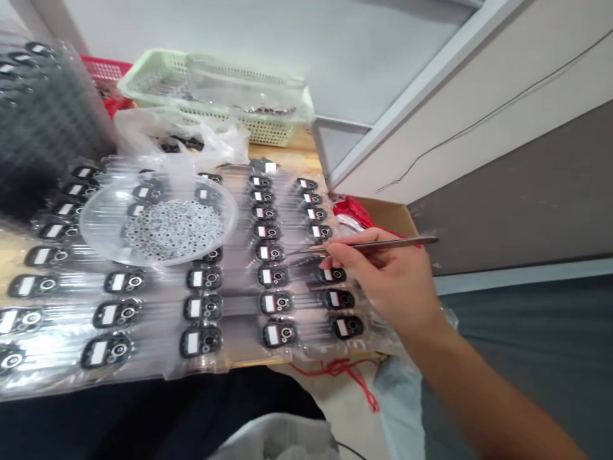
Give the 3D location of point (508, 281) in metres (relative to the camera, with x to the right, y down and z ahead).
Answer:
(0.606, 0.210, 0.785)

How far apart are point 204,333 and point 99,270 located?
0.126m

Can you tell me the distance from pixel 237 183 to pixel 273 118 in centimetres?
23.1

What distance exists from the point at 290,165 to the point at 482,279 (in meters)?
0.834

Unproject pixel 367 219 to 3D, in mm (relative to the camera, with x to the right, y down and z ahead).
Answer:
(228, -56, 869)

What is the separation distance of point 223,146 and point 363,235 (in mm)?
302

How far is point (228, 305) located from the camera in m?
0.204

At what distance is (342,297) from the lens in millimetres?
237

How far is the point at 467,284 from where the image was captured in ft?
2.709

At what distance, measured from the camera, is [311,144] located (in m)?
0.541

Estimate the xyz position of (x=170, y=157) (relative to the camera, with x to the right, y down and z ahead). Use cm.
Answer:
(-21.4, -15.5, 27.9)

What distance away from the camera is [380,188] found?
3.315 ft

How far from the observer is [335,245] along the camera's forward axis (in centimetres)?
18.2

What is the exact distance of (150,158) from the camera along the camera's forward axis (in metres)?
0.267

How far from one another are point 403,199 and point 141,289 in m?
1.140

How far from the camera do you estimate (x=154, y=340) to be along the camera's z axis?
0.484 ft

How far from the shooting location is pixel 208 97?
0.974ft
